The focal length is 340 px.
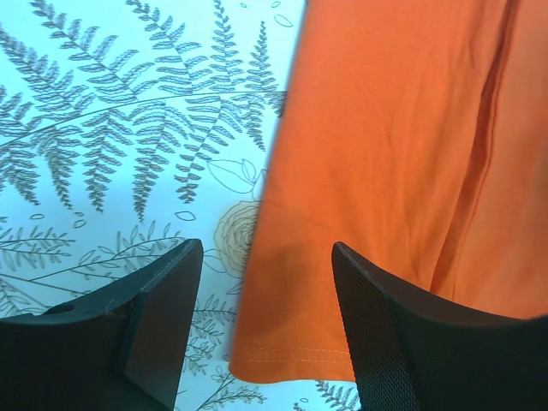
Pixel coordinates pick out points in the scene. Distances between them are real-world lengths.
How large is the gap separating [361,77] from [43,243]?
6.79 inches

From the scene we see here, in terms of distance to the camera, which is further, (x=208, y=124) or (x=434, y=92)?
(x=434, y=92)

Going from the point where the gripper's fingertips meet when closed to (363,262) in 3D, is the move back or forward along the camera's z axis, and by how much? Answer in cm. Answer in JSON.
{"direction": "back", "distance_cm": 3.5}

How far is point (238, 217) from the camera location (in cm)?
16.7

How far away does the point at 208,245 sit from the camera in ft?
0.542

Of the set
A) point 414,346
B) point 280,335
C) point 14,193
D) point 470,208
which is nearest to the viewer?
point 414,346

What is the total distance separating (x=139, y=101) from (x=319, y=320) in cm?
14.3

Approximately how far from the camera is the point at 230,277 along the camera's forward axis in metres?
0.170

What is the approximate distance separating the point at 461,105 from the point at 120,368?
8.41 inches

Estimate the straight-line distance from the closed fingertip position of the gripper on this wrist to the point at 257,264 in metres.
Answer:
0.024

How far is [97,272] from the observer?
0.152 m

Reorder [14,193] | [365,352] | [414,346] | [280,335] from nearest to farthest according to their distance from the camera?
1. [414,346]
2. [365,352]
3. [14,193]
4. [280,335]

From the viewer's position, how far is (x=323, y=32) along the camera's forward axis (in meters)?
0.166

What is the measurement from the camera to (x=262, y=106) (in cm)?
16.4

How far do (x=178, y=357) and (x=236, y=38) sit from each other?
5.46 inches

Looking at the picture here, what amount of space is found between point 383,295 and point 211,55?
12.9 centimetres

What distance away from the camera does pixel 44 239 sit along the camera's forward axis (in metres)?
0.145

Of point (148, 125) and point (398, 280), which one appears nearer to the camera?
point (398, 280)

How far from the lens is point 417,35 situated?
0.178 meters

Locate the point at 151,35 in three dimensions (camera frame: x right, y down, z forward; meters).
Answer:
(-0.051, -0.076, 0.147)

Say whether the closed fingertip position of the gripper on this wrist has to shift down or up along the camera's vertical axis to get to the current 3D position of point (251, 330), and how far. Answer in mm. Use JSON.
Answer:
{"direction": "down", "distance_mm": 45}

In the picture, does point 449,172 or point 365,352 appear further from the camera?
point 449,172

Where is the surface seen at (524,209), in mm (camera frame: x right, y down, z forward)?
(170, 0, 219)

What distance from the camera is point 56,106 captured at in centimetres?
14.0

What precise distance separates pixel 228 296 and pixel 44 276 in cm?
8.3

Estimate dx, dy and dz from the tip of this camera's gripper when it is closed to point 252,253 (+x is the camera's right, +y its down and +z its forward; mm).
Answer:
(-6, 4, 21)

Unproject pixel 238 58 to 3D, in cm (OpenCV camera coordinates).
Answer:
(-1.4, -7.1, 15.8)
